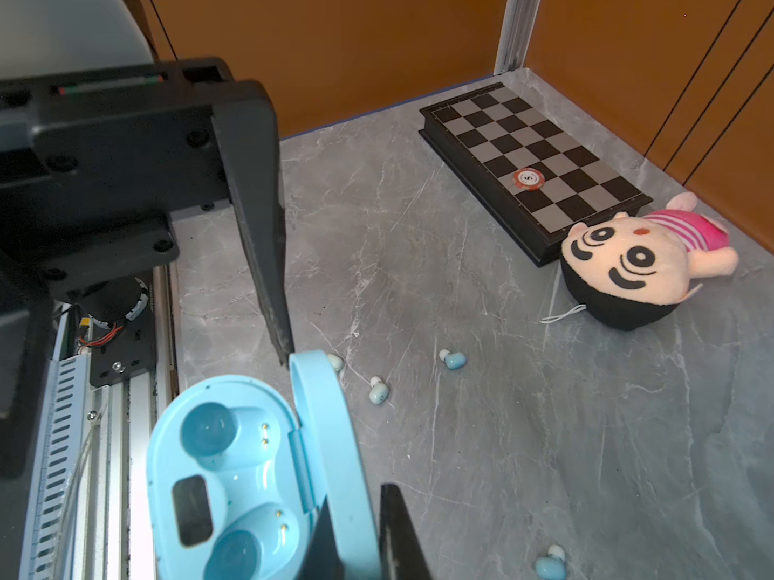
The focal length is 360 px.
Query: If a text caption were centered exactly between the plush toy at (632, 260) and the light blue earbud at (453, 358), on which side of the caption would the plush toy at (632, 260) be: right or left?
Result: Right.
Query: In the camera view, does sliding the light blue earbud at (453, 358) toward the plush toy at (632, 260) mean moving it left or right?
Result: Right.
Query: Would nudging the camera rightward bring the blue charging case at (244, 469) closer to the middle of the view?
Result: No.
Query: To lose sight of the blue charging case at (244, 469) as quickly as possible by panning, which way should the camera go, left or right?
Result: Right.
